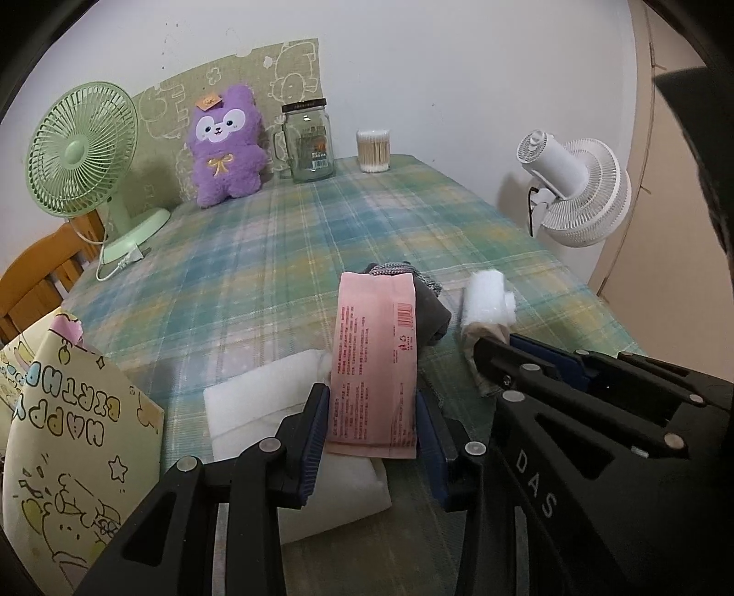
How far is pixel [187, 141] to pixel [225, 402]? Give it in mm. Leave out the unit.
489

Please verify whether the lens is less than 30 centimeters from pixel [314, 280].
yep

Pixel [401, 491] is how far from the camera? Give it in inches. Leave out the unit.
4.4

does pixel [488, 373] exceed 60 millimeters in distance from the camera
yep

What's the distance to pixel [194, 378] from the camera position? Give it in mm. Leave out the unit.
161

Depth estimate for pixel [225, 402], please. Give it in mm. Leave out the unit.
124

